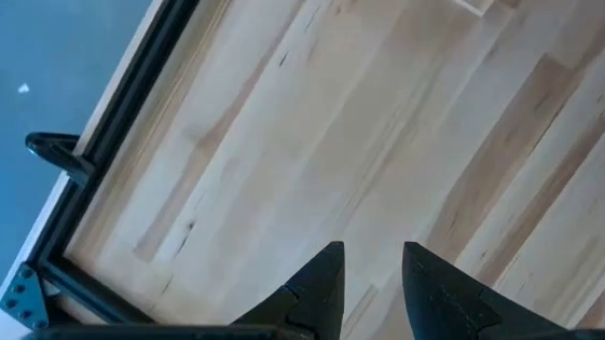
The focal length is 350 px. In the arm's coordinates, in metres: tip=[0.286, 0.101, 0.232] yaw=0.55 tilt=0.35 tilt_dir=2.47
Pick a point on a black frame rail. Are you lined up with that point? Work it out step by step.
Black frame rail: at (47, 276)
Spot straight below the gripper: (387, 210)
Gap right in the image ≈ -0.365 m
Gap up in the image ≈ -0.072 m
Image right, in the arm's axes = (cos(yaw), sin(yaw)) = (cos(0.55), sin(0.55)) = (0.853, 0.523)
Image up, in the arm's axes = (-sin(yaw), cos(yaw)) = (-0.523, 0.853)
Move = gap right × image right + gap up × image up = -0.365 × (0.853, 0.523) + (-0.072) × (-0.523, 0.853) = (-0.274, -0.252) m
New position = tip + move = (0.286, 0.101) + (-0.274, -0.252) = (0.012, -0.151) m
Length of the move = √((-0.274)² + (-0.252)²) = 0.372 m
Lined up (within 0.02 m)? 0.372 ≥ 0.02, so no
